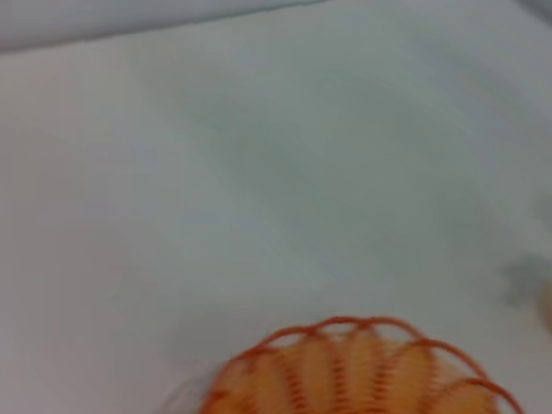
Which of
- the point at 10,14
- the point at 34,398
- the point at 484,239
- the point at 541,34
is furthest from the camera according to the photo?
the point at 541,34

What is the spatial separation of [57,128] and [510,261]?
0.33 metres

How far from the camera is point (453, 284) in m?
0.47

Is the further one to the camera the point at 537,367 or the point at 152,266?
the point at 537,367

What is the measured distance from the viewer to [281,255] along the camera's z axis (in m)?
0.42

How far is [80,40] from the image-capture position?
0.49m

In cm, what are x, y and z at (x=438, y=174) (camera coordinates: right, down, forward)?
(13.1, -2.6, 55.3)

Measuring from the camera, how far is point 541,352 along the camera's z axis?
455mm

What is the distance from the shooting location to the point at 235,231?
42.0cm

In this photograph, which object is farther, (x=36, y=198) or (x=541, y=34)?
(x=541, y=34)

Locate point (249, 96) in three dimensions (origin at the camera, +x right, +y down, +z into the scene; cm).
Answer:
(-2.0, -8.4, 52.5)

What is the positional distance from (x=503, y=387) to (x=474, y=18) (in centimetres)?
52.7

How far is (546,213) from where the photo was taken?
577mm

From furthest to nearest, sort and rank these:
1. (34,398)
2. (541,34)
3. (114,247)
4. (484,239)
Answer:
(541,34), (484,239), (114,247), (34,398)

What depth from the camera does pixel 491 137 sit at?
0.63 m

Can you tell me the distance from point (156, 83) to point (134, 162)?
3.46 inches

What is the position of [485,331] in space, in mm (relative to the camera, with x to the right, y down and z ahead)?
(136, 81, 447)

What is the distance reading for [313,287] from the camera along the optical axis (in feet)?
1.36

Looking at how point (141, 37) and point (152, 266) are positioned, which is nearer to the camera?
point (152, 266)

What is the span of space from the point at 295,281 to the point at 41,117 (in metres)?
0.18

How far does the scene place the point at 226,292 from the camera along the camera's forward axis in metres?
0.39

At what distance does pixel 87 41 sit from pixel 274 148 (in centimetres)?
15.3

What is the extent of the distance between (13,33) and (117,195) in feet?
0.46
